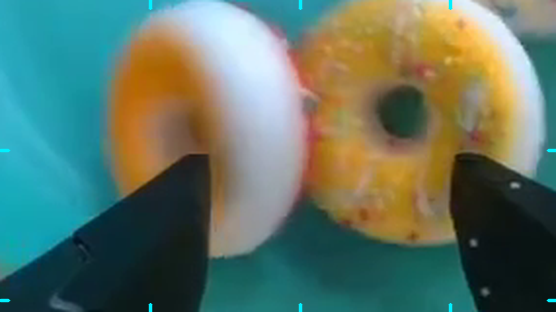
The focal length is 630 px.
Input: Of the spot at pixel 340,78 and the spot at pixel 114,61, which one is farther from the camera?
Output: The spot at pixel 114,61.
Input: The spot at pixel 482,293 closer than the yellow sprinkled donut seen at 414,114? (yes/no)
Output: Yes.
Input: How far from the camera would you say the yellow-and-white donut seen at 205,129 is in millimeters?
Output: About 117mm.
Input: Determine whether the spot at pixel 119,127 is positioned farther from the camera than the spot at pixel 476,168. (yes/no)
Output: Yes.
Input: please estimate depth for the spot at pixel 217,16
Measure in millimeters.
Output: About 114mm.
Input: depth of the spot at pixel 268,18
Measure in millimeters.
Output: About 144mm.
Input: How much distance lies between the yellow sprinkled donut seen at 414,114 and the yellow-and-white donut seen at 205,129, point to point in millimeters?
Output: About 40mm.
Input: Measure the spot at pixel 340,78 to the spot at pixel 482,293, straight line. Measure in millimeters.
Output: About 45mm.
